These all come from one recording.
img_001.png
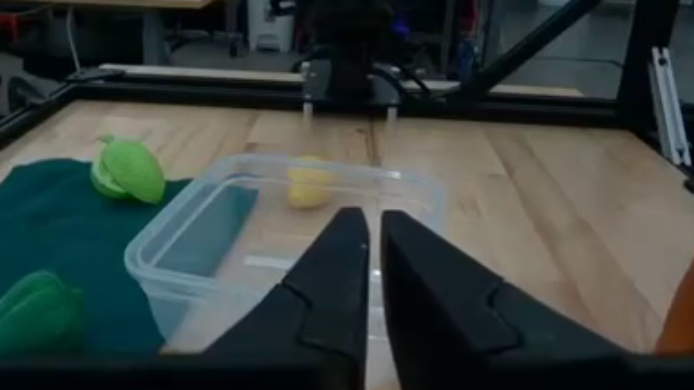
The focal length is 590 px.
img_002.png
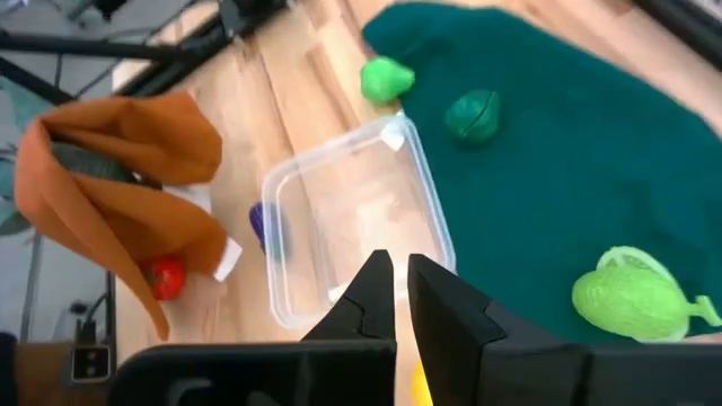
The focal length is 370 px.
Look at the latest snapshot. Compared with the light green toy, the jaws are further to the left in the image.
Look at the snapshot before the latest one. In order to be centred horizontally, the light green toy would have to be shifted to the right.
